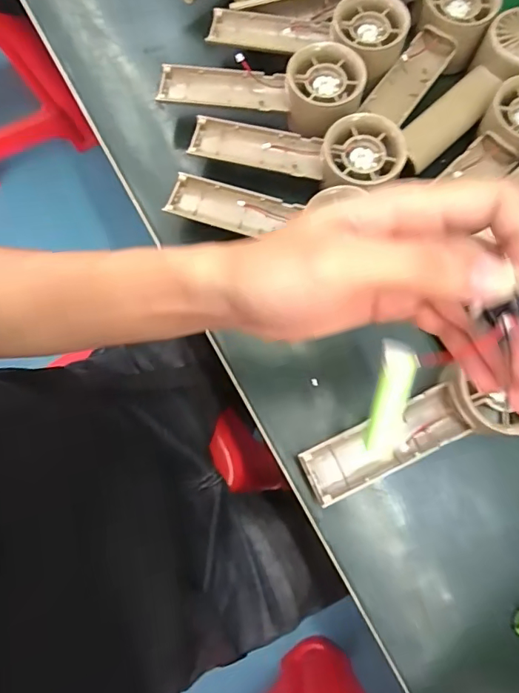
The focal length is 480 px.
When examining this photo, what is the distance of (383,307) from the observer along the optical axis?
0.698ft

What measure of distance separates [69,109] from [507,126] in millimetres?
1051

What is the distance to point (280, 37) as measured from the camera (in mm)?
376

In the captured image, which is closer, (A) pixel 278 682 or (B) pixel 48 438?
(B) pixel 48 438

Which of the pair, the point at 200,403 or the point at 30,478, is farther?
the point at 200,403

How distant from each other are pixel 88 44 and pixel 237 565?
0.509m

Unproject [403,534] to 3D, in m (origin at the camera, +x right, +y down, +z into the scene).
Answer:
(0.094, 0.120, 0.319)

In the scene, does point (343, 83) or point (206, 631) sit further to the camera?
point (206, 631)

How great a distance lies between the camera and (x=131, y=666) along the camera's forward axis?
0.387 meters

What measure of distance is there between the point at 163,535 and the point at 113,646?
0.291 feet

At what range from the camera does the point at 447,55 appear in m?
0.355

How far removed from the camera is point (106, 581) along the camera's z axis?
40.5 centimetres

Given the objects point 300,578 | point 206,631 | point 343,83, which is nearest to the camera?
point 343,83

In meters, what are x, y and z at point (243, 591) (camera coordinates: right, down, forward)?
(-0.014, 0.233, 0.489)

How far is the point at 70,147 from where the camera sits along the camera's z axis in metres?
1.211

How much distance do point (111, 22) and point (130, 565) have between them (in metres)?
0.475

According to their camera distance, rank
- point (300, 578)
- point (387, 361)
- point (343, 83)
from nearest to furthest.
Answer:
point (387, 361), point (343, 83), point (300, 578)

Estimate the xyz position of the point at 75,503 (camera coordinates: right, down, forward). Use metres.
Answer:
(-0.150, 0.126, 0.418)

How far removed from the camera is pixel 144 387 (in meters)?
0.517

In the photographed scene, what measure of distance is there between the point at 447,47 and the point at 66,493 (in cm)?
47.5

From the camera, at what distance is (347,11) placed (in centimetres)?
34.7

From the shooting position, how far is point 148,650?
40.1 centimetres

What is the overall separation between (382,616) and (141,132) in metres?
0.394
